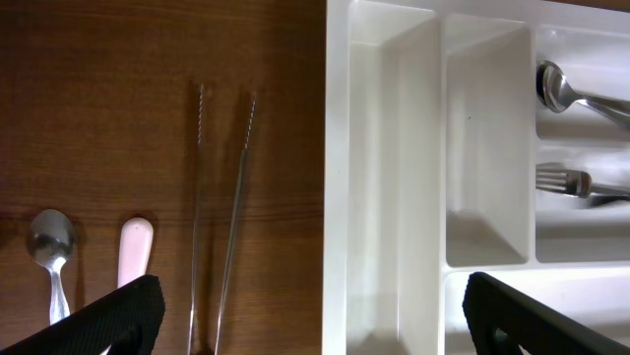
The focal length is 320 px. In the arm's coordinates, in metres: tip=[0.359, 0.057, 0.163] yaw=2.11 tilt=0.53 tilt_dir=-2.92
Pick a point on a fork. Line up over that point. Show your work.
Fork: pixel (565, 181)
Spot straight below the gripper: (277, 228)
Error right in the image: about 0.272 m
Error up in the image: about 0.041 m
Image right, in the arm's axes = (cos(yaw), sin(yaw)) = (cos(2.11), sin(2.11)) = (-0.513, 0.858)
Image up, in the arm's axes = (-sin(yaw), cos(yaw)) = (-0.858, -0.513)
Move = error right * image right + error up * image up = 0.272 * (-0.513, 0.858) + 0.041 * (-0.858, -0.513) = (-0.175, 0.212) m
New position = tip + move = (0.359, 0.057) + (-0.175, 0.212) = (0.184, 0.269) m
Distance to move = sqrt((-0.175)^2 + 0.212^2) = 0.275 m
Already lined up (within 0.02 m)? 0.275 >= 0.02, so no
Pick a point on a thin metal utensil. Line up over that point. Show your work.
Thin metal utensil: pixel (246, 149)
Spot straight below the gripper: (277, 228)
Error right in the image: about -0.026 m
Error up in the image: about 0.064 m
Image right, in the arm's axes = (cos(yaw), sin(yaw)) = (cos(2.11), sin(2.11)) = (-0.513, 0.858)
Image up, in the arm's axes = (-sin(yaw), cos(yaw)) = (-0.858, -0.513)
Move = error right * image right + error up * image up = -0.026 * (-0.513, 0.858) + 0.064 * (-0.858, -0.513) = (-0.042, -0.055) m
New position = tip + move = (0.359, 0.057) + (-0.042, -0.055) = (0.317, 0.002) m
Distance to move = sqrt((-0.042)^2 + (-0.055)^2) = 0.069 m
Already lined up (within 0.02 m)? 0.069 >= 0.02, so no
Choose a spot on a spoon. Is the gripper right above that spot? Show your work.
Spoon: pixel (53, 236)
Spot straight below the gripper: (277, 228)
Error right in the image: about -0.163 m
Error up in the image: about -0.004 m
Image right, in the arm's axes = (cos(yaw), sin(yaw)) = (cos(2.11), sin(2.11)) = (-0.513, 0.858)
Image up, in the arm's axes = (-sin(yaw), cos(yaw)) = (-0.858, -0.513)
Move = error right * image right + error up * image up = -0.163 * (-0.513, 0.858) + (-0.004) * (-0.858, -0.513) = (0.087, -0.138) m
New position = tip + move = (0.359, 0.057) + (0.087, -0.138) = (0.446, -0.081) m
Distance to move = sqrt(0.087^2 + (-0.138)^2) = 0.163 m
Lined up (within 0.02 m)? 0.163 >= 0.02, so no
